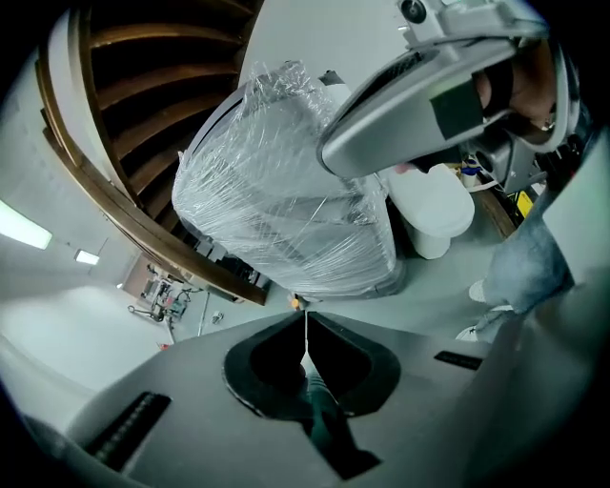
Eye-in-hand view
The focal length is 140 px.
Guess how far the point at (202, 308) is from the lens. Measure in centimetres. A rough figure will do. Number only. 209
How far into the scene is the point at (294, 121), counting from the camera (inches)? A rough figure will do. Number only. 10
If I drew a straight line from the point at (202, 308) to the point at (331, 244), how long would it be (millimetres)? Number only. 2712
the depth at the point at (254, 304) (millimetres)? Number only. 1433
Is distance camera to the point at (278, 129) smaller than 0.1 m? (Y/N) N
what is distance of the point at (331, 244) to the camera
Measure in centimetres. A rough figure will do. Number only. 47
